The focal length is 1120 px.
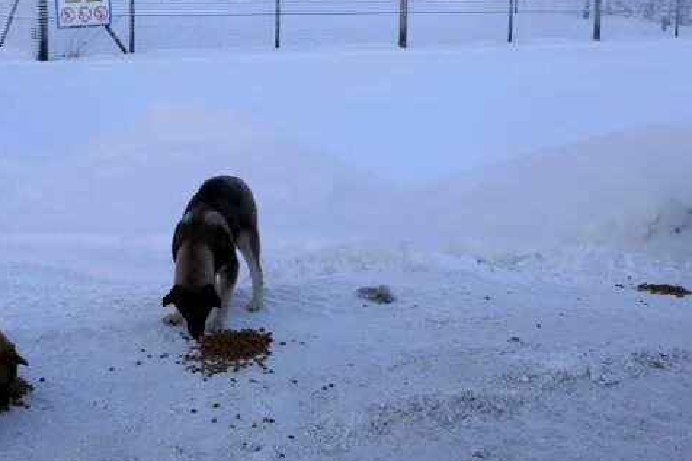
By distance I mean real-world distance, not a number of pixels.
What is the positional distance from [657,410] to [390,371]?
1.54 metres

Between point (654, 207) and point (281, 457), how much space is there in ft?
21.2

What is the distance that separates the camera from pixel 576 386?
6.76 m

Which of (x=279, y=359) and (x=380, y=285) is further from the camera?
(x=380, y=285)

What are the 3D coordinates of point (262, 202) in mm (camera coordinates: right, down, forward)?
(-803, -266, 10735)

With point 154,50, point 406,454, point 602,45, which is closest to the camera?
point 406,454

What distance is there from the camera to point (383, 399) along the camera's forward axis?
636 cm

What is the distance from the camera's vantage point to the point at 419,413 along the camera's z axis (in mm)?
6166

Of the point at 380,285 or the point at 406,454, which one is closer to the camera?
the point at 406,454

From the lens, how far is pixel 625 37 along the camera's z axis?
24193 mm

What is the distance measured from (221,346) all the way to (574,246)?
4530mm

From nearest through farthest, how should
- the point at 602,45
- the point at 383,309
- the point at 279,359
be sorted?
the point at 279,359, the point at 383,309, the point at 602,45

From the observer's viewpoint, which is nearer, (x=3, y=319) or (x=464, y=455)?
(x=464, y=455)

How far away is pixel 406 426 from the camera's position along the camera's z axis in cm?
601

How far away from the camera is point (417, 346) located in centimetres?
731

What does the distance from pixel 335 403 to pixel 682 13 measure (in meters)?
25.3

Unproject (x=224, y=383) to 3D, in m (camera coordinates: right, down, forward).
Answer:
(-0.69, 0.87, 6.43)

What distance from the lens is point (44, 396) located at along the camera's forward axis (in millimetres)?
6097

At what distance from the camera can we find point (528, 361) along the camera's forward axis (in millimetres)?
7113

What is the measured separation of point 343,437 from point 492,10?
17.3 metres

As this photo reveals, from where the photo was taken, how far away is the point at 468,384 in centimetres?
668

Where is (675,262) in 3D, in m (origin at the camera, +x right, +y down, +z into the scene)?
(2.97, 0.28, 10.29)

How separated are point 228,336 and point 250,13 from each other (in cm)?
1170
